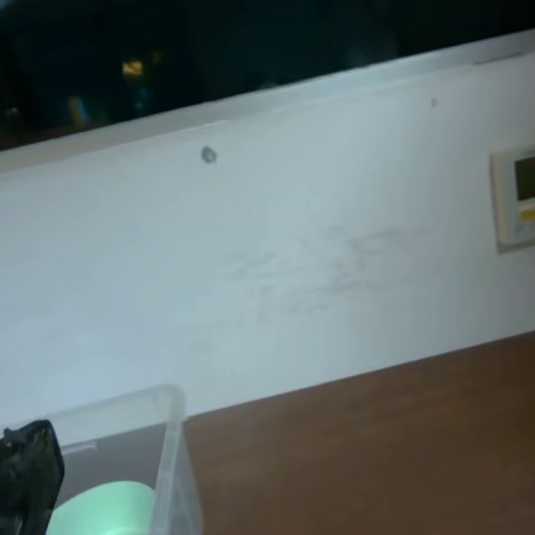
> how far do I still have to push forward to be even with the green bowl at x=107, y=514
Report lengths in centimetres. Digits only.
23.2
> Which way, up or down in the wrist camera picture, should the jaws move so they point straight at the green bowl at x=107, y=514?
down
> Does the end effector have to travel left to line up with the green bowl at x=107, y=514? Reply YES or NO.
YES
